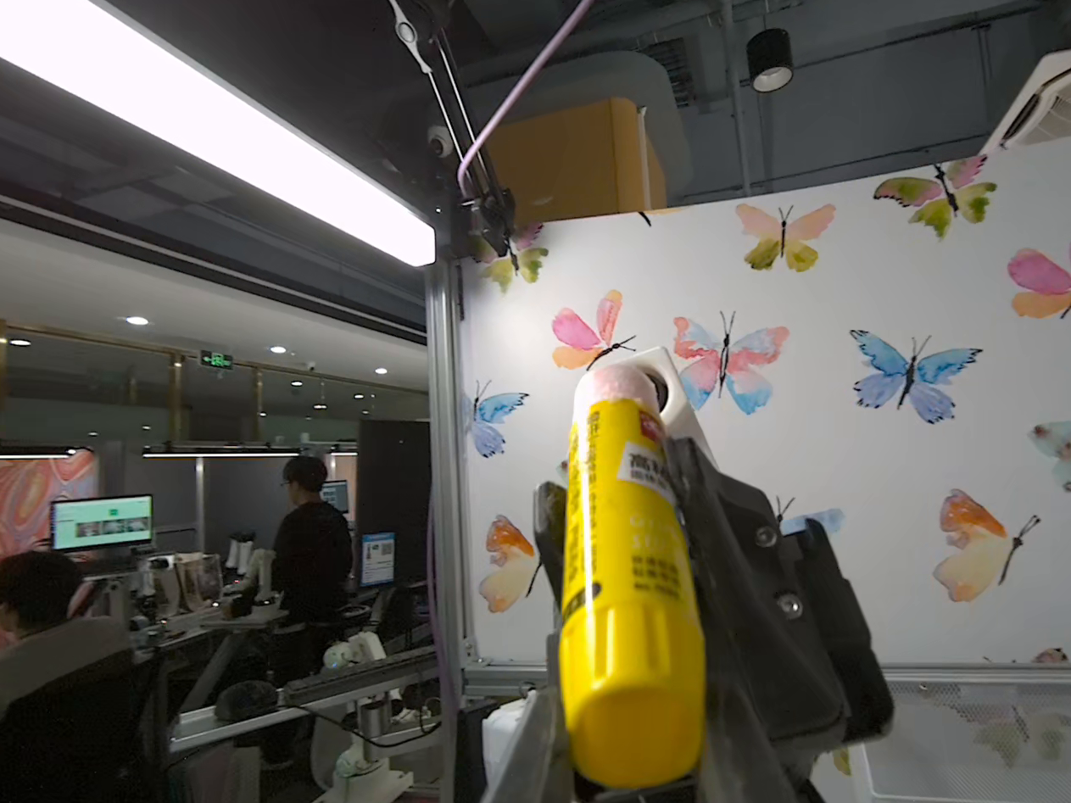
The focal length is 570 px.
1. Longest visible extent of the glue stick, in mm? A rough figure will do.
91 millimeters.
2. Does the glue stick measure wider than 10 millimeters across? Yes or no?
Yes.
3. Find the distance between the glue stick and the camera. I need it in mm. A rough figure will do.
88 millimeters.
